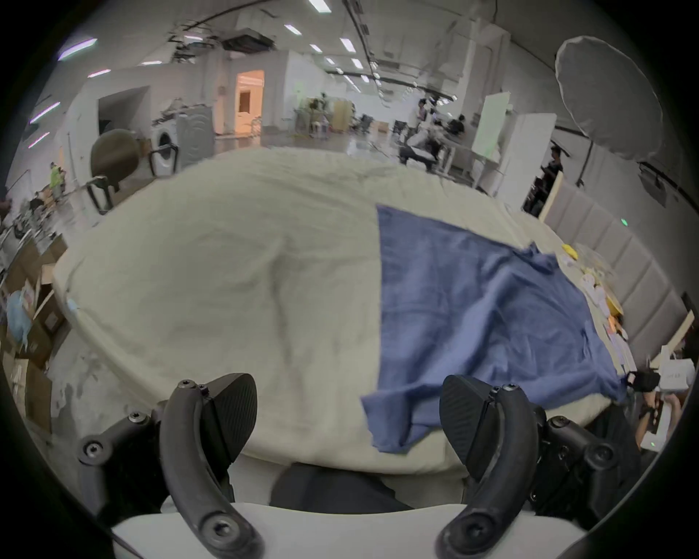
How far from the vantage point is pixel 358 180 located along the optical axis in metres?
0.58

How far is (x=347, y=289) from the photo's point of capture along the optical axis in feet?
0.86

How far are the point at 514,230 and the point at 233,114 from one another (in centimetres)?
779.4

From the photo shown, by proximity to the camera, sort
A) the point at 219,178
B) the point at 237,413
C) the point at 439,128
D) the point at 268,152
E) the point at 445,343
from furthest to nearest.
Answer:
the point at 439,128, the point at 268,152, the point at 219,178, the point at 445,343, the point at 237,413

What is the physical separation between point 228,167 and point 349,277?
66.8cm

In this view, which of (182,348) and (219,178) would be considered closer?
(182,348)

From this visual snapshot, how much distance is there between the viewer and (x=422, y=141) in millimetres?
3253

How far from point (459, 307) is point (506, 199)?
3427 mm

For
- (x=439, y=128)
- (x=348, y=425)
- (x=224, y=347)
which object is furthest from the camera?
(x=439, y=128)

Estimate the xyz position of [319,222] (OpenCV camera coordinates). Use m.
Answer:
(-0.054, -0.105, 0.364)

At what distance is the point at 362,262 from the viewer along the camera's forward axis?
0.30m

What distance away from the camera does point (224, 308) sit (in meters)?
0.21

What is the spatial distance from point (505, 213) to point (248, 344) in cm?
105.8

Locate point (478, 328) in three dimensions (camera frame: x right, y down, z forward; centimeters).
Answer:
(16.6, 6.2, 23.1)

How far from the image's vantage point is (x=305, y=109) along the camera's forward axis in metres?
4.68

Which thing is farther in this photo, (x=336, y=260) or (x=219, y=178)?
(x=219, y=178)

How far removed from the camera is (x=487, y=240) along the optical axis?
17.37 inches

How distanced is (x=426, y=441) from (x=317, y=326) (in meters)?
0.16

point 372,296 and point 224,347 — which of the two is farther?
point 372,296

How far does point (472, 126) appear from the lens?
3.68 m

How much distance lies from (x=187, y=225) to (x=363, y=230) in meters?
0.34

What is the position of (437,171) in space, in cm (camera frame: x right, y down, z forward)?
(169.2, -210.8, 345.5)

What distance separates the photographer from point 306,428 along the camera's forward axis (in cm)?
14.4
